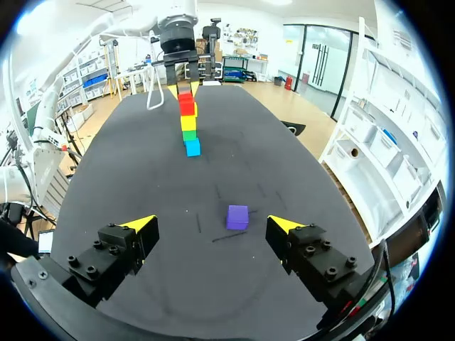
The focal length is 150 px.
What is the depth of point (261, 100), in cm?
265.1
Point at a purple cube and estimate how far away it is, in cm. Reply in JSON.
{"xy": [237, 217], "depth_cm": 20.8}
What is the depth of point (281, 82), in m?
3.666
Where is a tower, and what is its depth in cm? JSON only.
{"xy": [190, 125], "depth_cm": 30.8}
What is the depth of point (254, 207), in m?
0.253
